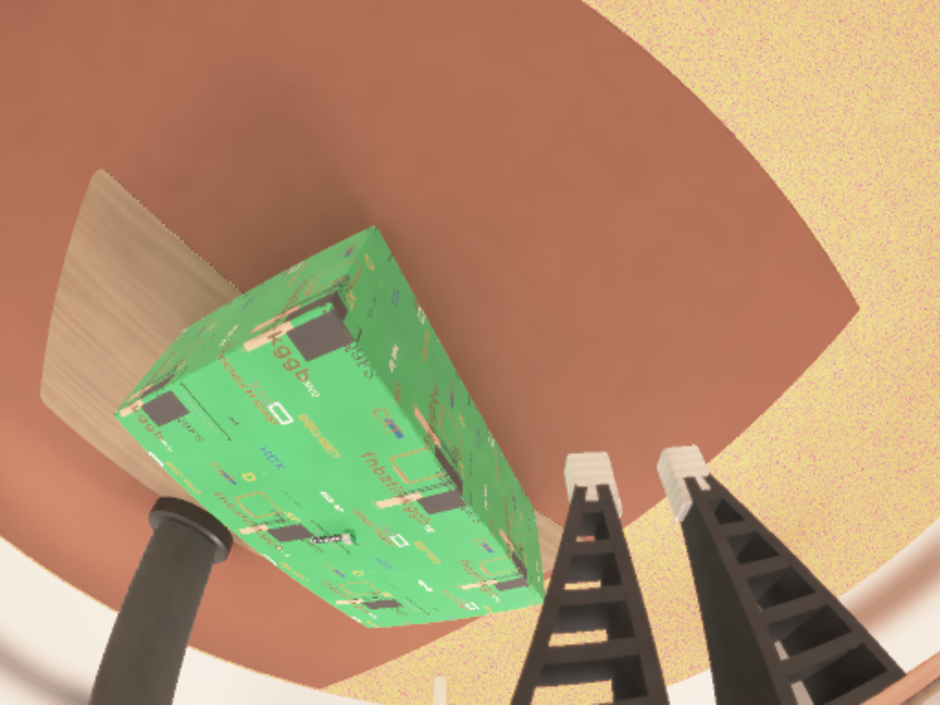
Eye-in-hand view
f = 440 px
In this image, the box at pixel (344, 443) sits on the gripper's left.
The image puts the box at pixel (344, 443) at a depth of 166 millimetres.
The bolt at pixel (346, 535) sits 149 millimetres from the gripper's fingertips.
Horizontally, pixel (87, 246) is offset from the gripper to the left.
In the pointing direction, the distance still to close between the jaws and pixel (285, 54) is 122 millimetres.
The separation between the fingertips and pixel (41, 169) measures 343 millimetres.
The side offset from the fingertips to pixel (285, 54) works out to 126 millimetres left.
Projected onto the approach axis, the distance from the fingertips to pixel (87, 246) comes to 117 millimetres.
